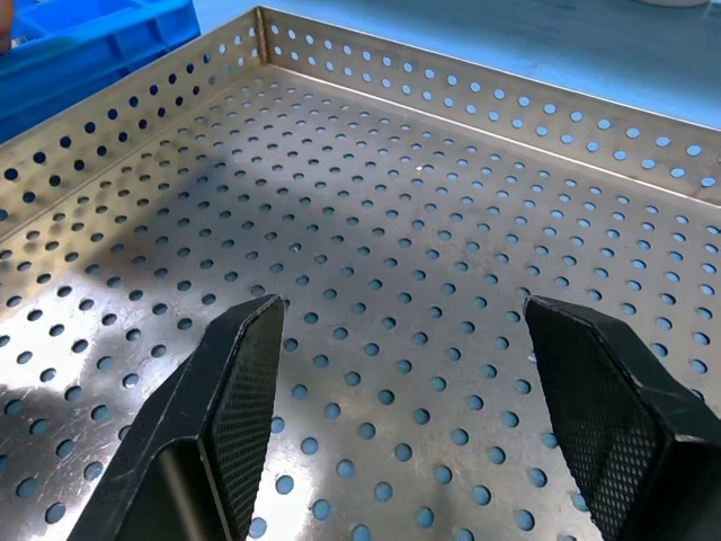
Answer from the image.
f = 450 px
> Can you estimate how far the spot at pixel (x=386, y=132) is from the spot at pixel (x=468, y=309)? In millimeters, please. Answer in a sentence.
My estimate is 134 millimeters.
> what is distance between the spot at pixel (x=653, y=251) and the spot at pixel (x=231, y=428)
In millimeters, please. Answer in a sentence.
It's about 223 millimeters.
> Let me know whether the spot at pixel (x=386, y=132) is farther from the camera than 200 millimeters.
yes
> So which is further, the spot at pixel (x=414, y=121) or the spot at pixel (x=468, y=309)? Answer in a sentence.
The spot at pixel (x=414, y=121) is further.
